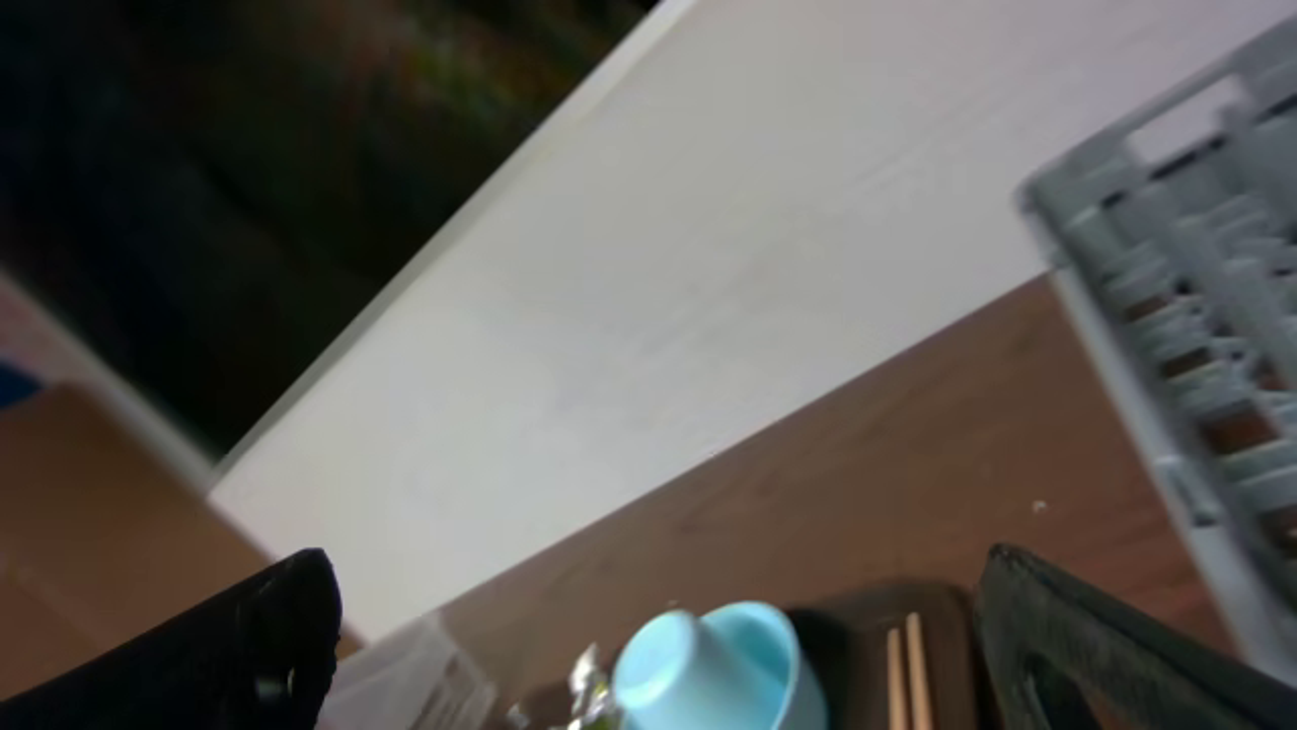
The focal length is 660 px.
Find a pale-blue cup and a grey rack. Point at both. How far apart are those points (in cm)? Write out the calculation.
Pale-blue cup: pixel (714, 672), depth ≈ 32.1 cm
Grey rack: pixel (1186, 323), depth ≈ 36.4 cm
Difference in the image plane ≈ 32.0 cm
Depth difference = 36.4 − 32.1 = 4.3 cm
Total distance = √(difference in the image plane² + depth difference²) = √(32.0² + 4.3²) = 32.3 cm
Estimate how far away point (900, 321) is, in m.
0.588
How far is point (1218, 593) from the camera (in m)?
0.168
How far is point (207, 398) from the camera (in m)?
0.991
